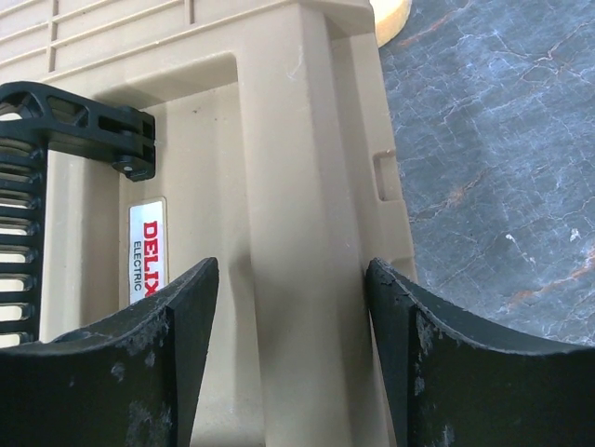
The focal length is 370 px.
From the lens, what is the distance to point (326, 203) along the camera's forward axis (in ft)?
0.441

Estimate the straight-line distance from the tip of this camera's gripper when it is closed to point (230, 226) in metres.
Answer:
0.034

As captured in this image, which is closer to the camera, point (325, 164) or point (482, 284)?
point (325, 164)

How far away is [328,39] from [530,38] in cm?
29.0

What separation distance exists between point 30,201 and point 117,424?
0.353 ft

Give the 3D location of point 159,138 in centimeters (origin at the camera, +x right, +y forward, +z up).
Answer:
(-6.8, 18.0, 4.3)

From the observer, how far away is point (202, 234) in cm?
16.5

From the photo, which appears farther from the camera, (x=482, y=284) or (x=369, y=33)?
(x=482, y=284)

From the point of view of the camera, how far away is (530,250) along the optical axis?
0.306m

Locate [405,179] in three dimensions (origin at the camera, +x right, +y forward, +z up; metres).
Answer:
(0.104, 0.345, 0.043)

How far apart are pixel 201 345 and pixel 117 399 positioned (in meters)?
0.059

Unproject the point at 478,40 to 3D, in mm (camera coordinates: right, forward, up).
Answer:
(177, 350, 179)

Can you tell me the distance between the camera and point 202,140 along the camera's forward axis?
172 millimetres

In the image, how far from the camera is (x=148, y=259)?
171mm

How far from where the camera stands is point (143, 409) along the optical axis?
3.01 inches

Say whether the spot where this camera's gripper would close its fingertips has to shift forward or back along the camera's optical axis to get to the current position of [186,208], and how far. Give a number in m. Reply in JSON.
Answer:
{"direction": "forward", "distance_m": 0.020}

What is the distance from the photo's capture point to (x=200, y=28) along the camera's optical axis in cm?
16.2

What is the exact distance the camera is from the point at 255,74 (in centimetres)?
15.1

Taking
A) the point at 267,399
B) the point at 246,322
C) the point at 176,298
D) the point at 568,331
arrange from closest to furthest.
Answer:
the point at 176,298 < the point at 267,399 < the point at 246,322 < the point at 568,331

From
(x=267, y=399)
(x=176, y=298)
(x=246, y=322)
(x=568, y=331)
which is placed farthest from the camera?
(x=568, y=331)

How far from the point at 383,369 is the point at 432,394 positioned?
4.3 centimetres

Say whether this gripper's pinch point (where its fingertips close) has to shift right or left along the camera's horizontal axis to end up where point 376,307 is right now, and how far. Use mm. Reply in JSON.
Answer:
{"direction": "right", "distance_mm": 31}

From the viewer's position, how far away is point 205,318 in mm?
131

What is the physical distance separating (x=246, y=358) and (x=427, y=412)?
82mm

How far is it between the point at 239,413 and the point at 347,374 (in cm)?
5.4

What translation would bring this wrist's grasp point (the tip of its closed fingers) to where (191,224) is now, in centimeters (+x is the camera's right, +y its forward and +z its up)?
(-4.6, 1.8, 1.8)
